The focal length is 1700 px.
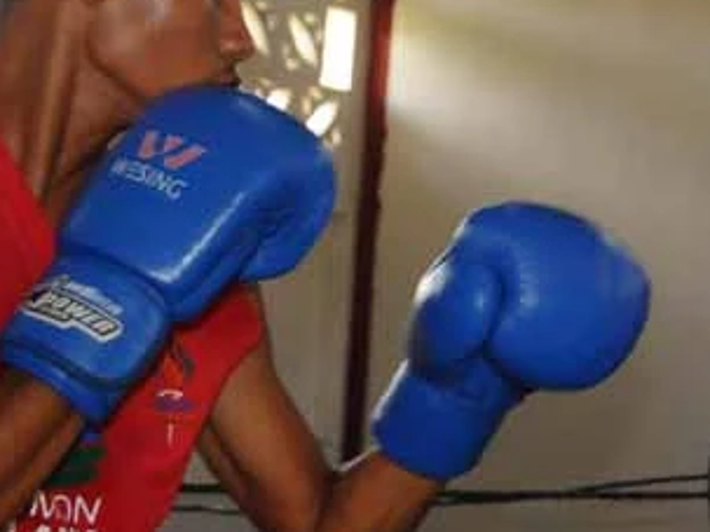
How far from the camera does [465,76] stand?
5.90 meters

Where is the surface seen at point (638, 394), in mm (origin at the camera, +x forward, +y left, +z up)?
(5179, -872, -398)

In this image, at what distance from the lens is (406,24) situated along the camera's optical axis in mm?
6120

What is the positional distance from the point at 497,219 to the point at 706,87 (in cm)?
386

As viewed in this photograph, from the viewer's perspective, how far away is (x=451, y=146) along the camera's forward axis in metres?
5.91

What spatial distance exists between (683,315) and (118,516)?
409 cm

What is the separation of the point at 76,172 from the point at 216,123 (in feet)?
0.51

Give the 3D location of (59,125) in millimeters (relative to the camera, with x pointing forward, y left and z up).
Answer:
(1172, 196, 94)

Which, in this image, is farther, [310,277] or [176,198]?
[310,277]

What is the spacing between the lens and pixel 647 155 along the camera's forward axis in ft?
17.2

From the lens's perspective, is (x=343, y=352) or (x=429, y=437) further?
(x=343, y=352)

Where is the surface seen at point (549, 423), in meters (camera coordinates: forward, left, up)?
(5.49, -0.63, -0.51)

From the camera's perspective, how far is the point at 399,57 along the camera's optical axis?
6123 millimetres

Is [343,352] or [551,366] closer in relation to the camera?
[551,366]

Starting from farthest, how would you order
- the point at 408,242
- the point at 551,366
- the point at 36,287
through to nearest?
the point at 408,242 → the point at 551,366 → the point at 36,287

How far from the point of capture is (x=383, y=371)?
238 inches

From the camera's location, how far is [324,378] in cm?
606

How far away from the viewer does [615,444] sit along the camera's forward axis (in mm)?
5257

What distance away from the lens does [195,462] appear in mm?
5699

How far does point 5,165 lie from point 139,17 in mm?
132

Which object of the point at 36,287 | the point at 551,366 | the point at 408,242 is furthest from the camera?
the point at 408,242

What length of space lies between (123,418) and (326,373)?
16.0 feet

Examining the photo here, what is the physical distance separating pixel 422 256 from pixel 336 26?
89 centimetres
